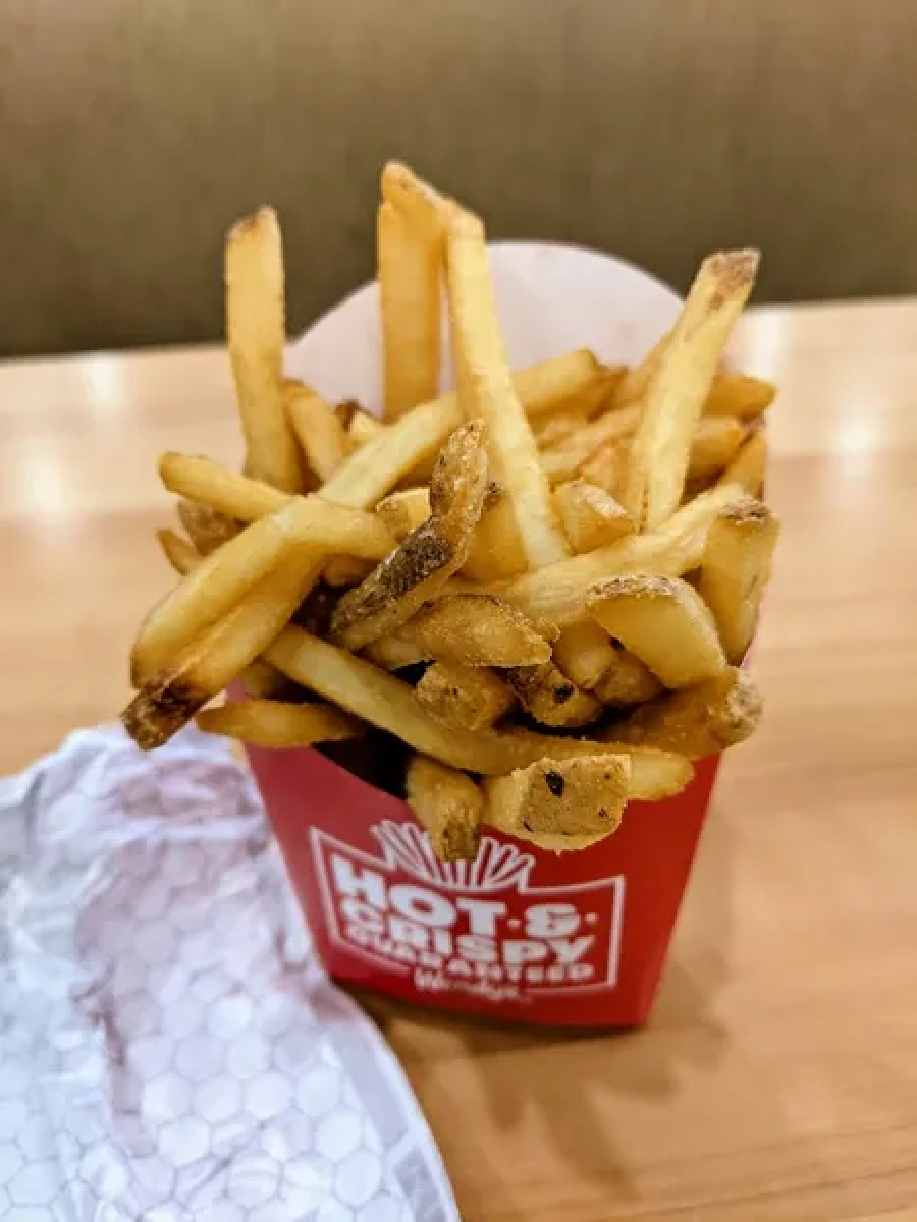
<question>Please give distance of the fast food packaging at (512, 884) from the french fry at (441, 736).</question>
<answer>35 mm</answer>
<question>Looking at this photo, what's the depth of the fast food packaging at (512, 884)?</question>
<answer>352 mm</answer>
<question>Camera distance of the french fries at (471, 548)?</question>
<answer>327 mm</answer>
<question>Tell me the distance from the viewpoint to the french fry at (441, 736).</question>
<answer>332 mm</answer>
